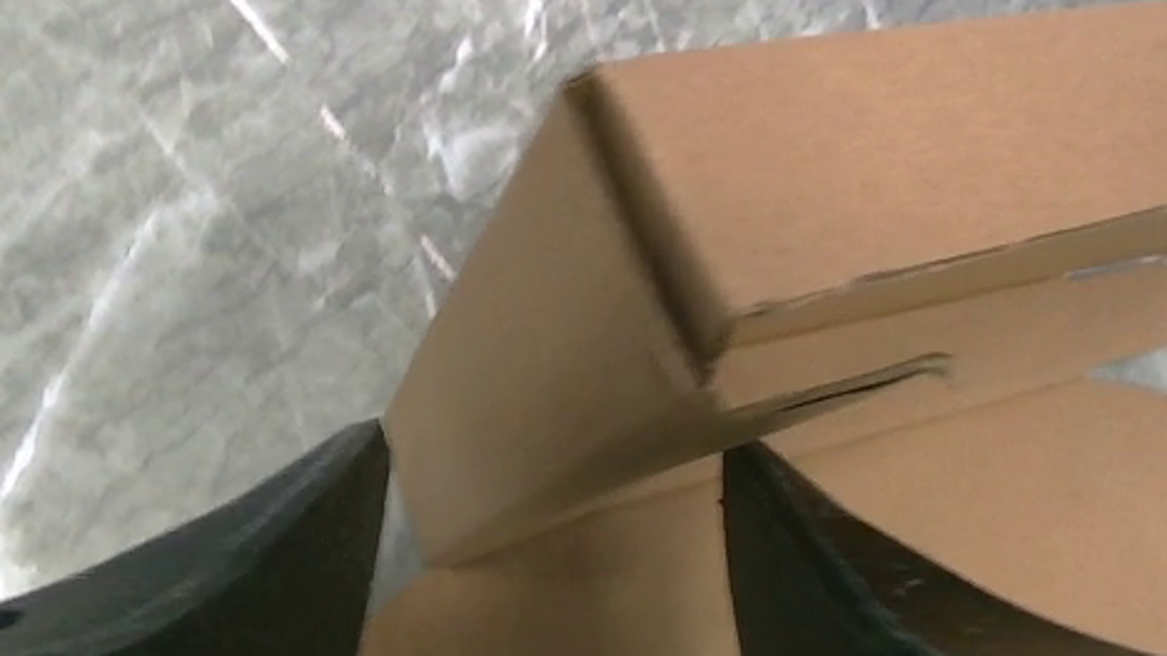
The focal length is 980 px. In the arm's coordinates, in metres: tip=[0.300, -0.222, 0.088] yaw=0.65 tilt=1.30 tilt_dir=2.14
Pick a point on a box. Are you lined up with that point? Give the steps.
Box: at (861, 250)
Where the gripper would land if lowered straight down: (551, 453)
Offset right in the picture ≈ 0.009 m
Offset up in the picture ≈ -0.002 m
Picture right, in the arm's axes = (cos(yaw), sin(yaw)) = (cos(0.65), sin(0.65)) = (0.796, 0.605)
Picture up, in the arm's axes = (-sin(yaw), cos(yaw)) = (-0.605, 0.796)
Move = offset right * picture right + offset up * picture up = 0.009 * (0.796, 0.605) + (-0.002) * (-0.605, 0.796) = (0.008, 0.004) m
Target = tip + move = (0.300, -0.222) + (0.008, 0.004) = (0.308, -0.218) m
Length of the move = sqrt(0.008^2 + 0.004^2) = 0.009 m
Lined up (within 0.02 m)? 0.009 < 0.02, so yes
